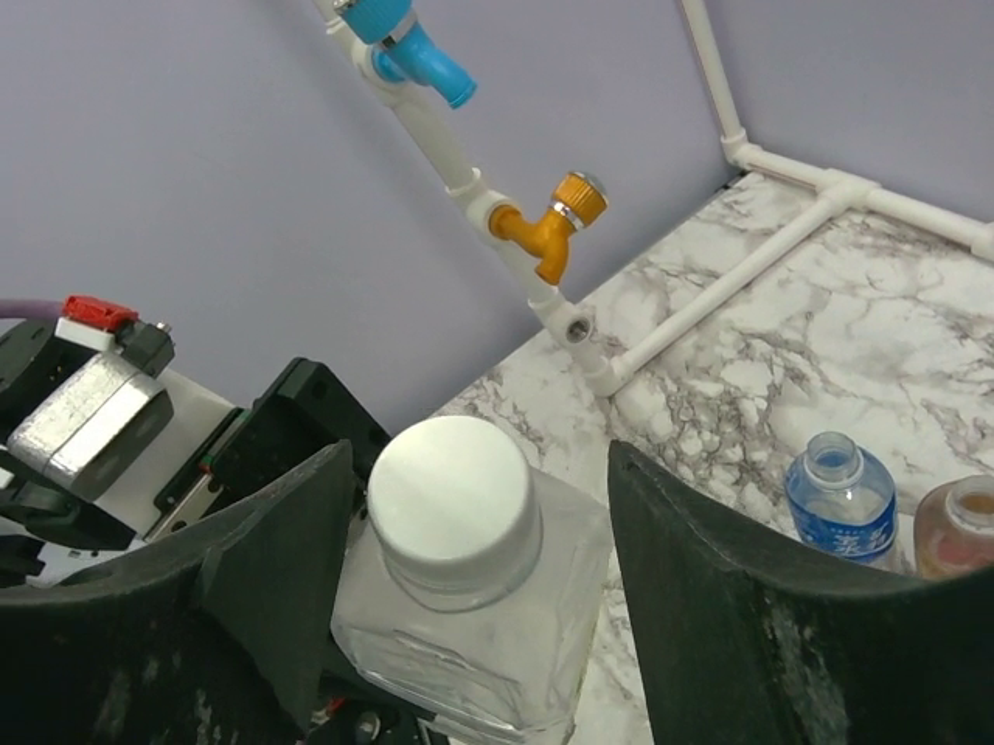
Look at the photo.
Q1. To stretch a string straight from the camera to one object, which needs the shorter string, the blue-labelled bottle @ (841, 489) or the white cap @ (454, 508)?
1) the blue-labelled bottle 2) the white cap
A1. 2

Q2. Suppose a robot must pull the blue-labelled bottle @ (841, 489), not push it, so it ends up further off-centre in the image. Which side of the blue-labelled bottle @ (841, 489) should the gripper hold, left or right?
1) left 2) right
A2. 2

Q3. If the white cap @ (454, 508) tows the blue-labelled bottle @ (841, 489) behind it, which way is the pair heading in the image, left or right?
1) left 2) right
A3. 1

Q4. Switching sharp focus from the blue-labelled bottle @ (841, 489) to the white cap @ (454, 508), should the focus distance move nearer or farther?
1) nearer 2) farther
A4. 1

